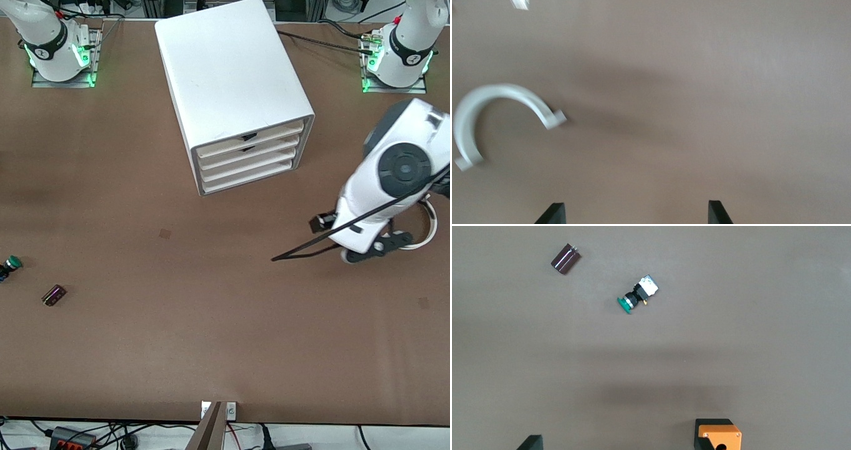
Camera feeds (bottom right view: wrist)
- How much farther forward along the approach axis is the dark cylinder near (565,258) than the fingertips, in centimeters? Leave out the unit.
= 34.4
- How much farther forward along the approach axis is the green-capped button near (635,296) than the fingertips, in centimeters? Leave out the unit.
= 35.2
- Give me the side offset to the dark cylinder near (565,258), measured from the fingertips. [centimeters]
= left: 12.4
